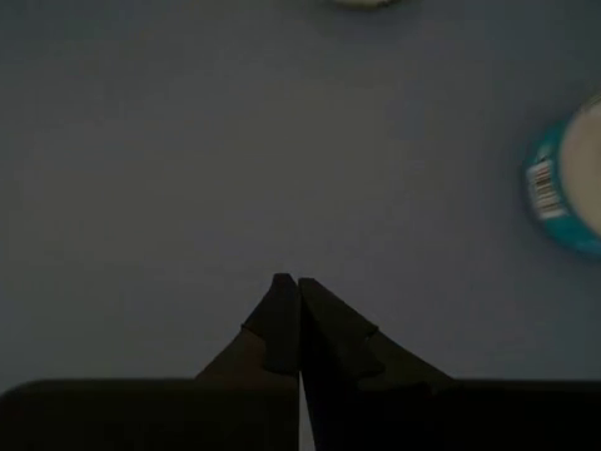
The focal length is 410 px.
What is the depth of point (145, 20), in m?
0.25
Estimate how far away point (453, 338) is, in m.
0.22
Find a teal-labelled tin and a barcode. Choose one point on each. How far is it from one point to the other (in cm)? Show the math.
Teal-labelled tin: at (566, 227), depth ≈ 20.1 cm
Barcode: at (549, 206), depth ≈ 20.4 cm
Gap in the image plane ≈ 1.3 cm
Depth gap = 20.4 − 20.1 = 0.3 cm
Total distance = √(gap in the image plane² + depth gap²) = √(1.3² + 0.3²) = 1.3 cm
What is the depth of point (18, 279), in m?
0.23
